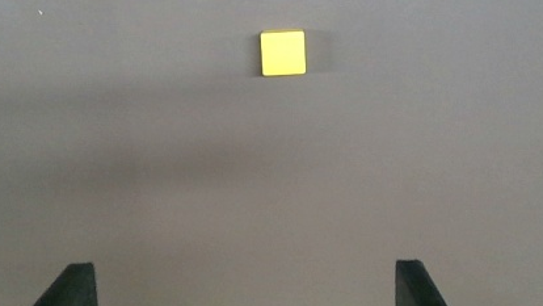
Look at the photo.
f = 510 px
1. how much the gripper must go left-right, up-down and front-back for touching the block at (283, 51)?
Right by 0.020 metres, up by 0.048 metres and forward by 0.435 metres.
